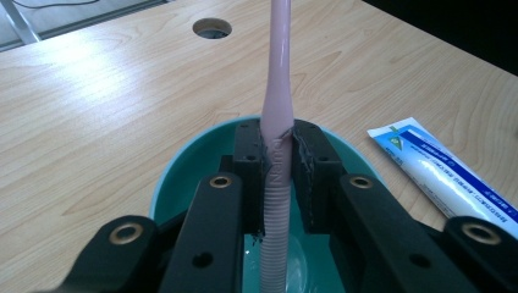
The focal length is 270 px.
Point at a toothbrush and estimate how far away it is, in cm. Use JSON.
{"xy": [275, 125], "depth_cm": 10.0}
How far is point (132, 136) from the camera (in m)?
0.224
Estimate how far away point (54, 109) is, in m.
0.232
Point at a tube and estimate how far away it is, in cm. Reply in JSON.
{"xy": [459, 192], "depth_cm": 19.5}
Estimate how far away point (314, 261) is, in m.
0.164
